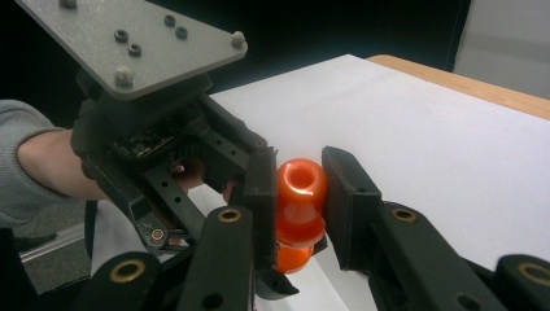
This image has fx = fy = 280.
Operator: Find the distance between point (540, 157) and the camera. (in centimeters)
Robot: 28 cm.
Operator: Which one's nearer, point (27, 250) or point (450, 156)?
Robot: Point (450, 156).
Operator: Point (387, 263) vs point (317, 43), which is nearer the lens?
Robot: Point (387, 263).
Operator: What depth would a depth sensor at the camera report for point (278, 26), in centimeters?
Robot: 84 cm.
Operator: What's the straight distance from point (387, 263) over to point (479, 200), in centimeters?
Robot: 24 cm.
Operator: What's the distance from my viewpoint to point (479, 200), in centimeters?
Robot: 25 cm.
